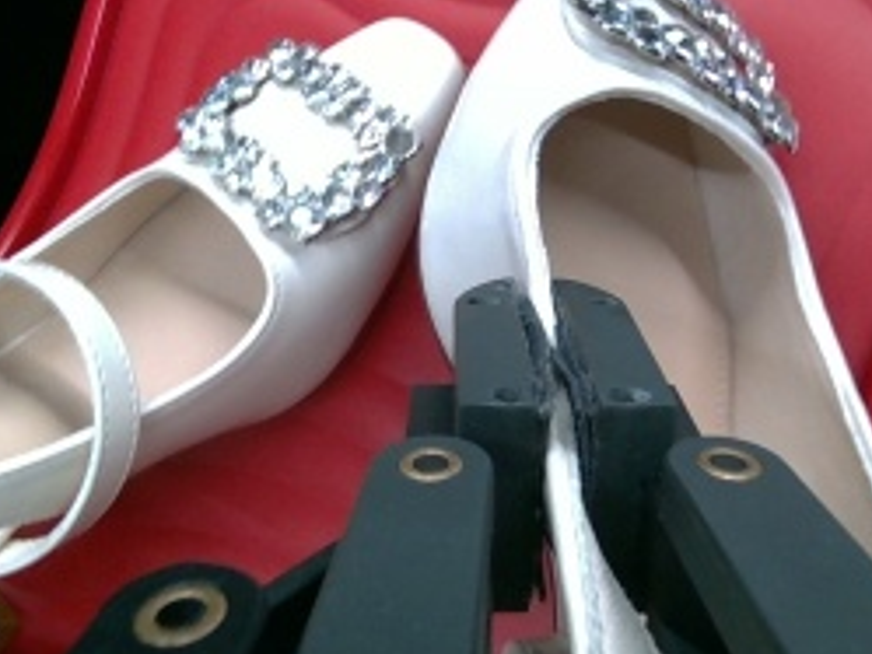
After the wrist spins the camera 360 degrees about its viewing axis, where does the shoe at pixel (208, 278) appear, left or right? Left
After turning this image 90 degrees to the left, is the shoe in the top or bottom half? Bottom
